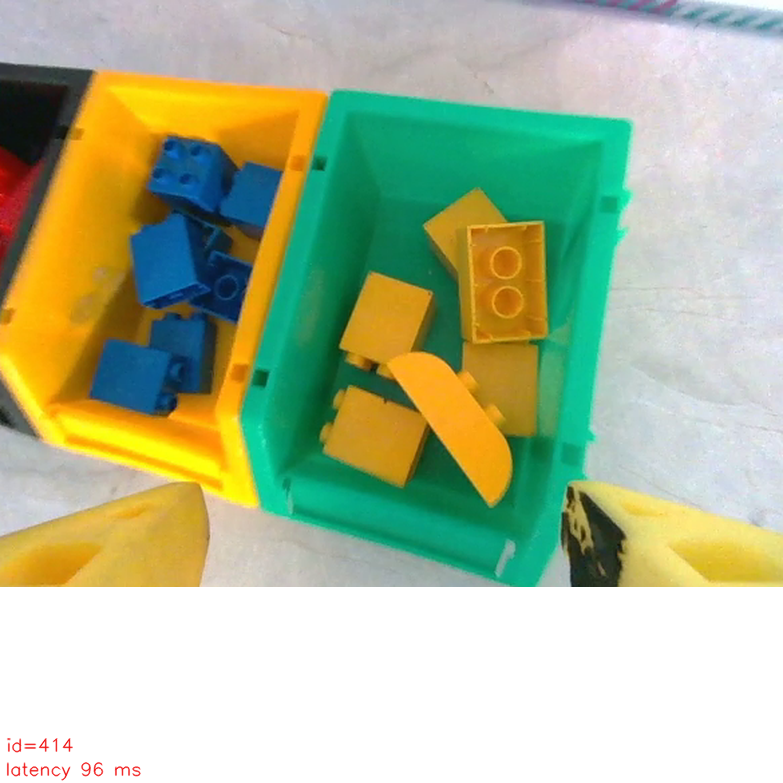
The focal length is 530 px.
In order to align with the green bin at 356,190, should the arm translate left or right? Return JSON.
{"estimate": "left"}
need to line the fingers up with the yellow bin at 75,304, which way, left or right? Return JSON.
{"estimate": "left"}
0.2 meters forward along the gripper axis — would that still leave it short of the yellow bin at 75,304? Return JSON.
{"estimate": false}
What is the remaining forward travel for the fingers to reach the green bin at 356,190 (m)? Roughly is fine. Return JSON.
{"estimate_m": 0.18}
